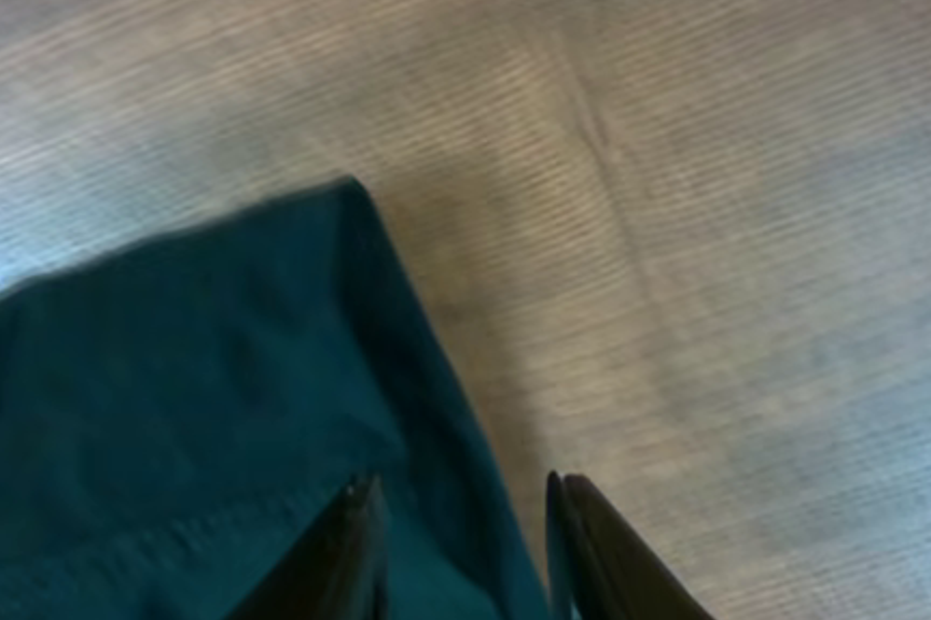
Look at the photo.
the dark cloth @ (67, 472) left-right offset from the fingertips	left 10.1 cm
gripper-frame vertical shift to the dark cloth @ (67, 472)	down 4.9 cm
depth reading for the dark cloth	16.9 cm
